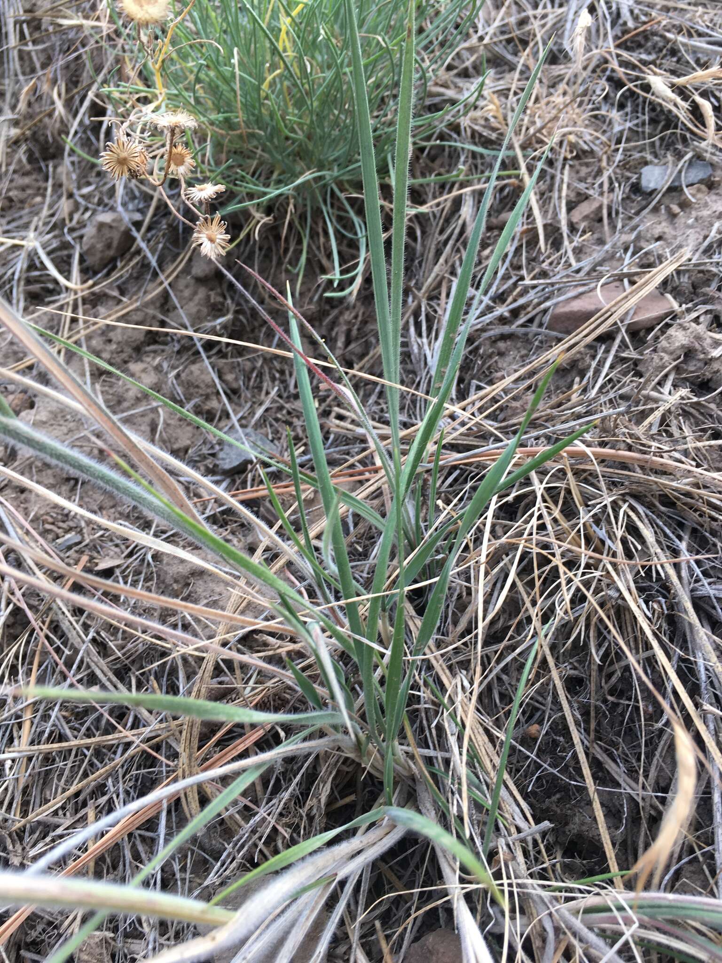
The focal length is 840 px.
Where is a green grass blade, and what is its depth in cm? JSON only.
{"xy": [476, 241], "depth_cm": 27.7}
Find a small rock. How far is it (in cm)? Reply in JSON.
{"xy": [595, 304], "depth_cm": 35.5}
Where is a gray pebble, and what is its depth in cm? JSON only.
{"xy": [678, 178], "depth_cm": 37.9}
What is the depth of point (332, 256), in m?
0.408
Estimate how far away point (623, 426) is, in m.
0.322
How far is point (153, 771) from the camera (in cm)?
30.4
